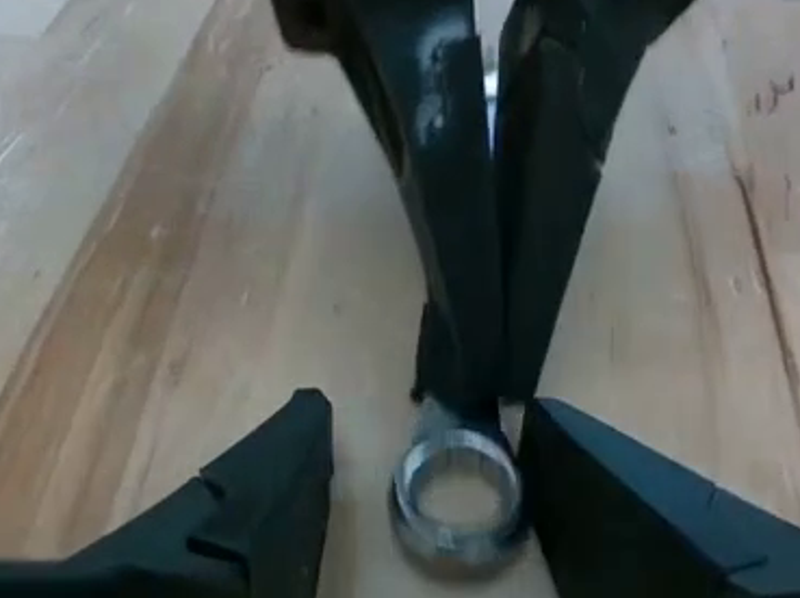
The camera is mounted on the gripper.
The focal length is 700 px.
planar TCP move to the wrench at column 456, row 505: 0.4 centimetres to the right; 1.0 centimetres down
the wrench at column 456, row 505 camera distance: 10.7 centimetres
